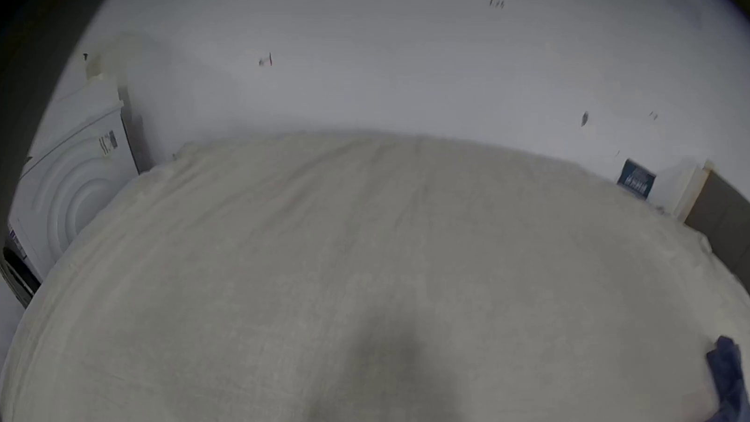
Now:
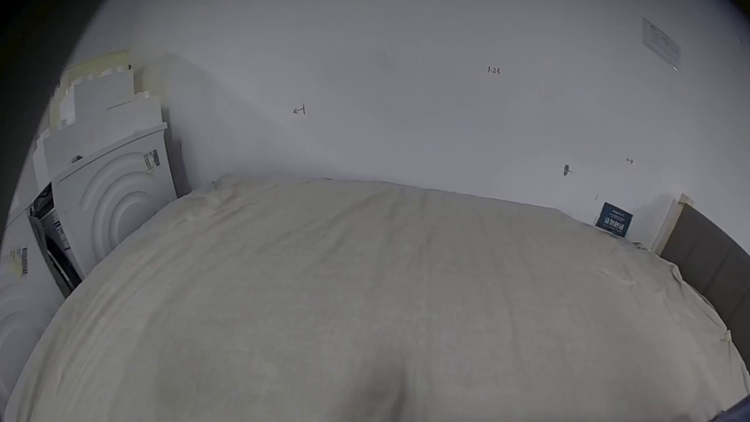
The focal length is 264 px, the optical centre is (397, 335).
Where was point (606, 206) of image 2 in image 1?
[628, 163]
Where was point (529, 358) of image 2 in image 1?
[591, 370]
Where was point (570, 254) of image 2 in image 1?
[604, 212]
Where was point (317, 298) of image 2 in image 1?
[252, 281]
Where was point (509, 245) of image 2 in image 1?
[534, 196]
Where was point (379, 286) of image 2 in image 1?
[350, 254]
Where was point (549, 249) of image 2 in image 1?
[581, 205]
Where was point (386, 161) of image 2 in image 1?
[371, 108]
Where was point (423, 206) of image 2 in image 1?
[417, 150]
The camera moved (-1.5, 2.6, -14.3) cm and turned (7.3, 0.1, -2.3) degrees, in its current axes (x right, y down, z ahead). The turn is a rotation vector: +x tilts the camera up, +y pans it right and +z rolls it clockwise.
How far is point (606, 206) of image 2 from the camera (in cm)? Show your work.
Match in image 1: (628, 163)
Lens distortion: too large to triangulate
Estimated depth ~ 77.1 cm
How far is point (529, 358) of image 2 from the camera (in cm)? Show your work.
Match in image 1: (591, 370)
Lens distortion: too large to triangulate
Estimated depth ~ 31.2 cm
